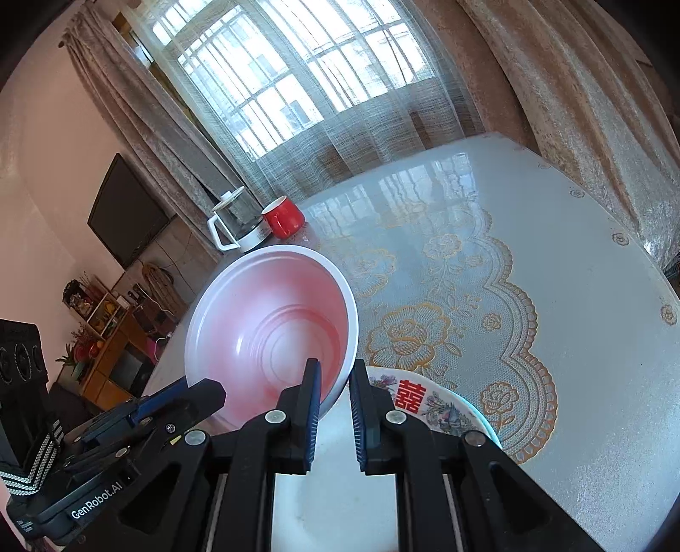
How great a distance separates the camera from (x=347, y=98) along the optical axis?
0.803 metres

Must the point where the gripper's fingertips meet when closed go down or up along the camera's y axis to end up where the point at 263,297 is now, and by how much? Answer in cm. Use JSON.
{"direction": "up", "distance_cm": 3.5}

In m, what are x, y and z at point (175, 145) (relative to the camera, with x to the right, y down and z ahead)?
(-0.704, -0.665, 0.855)

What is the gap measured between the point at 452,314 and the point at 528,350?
0.091 m

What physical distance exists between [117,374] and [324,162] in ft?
9.898

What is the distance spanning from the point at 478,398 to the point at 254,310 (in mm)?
190

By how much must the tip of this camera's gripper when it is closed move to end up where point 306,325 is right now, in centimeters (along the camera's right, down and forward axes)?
(-2.0, -1.6, 4.6)

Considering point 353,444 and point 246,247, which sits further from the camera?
point 246,247

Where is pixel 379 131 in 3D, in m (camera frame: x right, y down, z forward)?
(0.166, -0.605, 0.815)

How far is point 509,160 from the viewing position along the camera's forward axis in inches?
15.41

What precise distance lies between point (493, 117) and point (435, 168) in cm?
40.2

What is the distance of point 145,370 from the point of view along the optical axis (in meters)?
2.440

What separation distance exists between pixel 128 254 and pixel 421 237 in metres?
2.213

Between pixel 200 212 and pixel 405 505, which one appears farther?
pixel 200 212

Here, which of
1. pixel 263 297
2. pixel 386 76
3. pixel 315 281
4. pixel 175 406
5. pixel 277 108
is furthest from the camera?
pixel 277 108

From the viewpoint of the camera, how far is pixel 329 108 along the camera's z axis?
909 millimetres

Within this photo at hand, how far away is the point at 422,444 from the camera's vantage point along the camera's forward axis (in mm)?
65

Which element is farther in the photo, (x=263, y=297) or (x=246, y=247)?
(x=246, y=247)

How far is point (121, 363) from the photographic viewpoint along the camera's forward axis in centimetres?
219.7

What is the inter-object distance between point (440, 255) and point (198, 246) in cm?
157.2

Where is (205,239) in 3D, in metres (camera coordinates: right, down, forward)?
(-0.714, -0.311, 1.301)

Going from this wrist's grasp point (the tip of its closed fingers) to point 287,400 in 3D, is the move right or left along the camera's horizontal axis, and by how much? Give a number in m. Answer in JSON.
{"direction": "left", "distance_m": 0.019}

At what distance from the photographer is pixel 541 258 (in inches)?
8.87

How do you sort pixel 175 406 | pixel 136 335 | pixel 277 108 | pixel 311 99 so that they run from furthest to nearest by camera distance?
pixel 136 335 → pixel 277 108 → pixel 311 99 → pixel 175 406

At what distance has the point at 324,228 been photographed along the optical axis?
56.5 cm

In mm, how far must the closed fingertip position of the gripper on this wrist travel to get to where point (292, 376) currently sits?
53

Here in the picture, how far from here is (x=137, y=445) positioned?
76mm
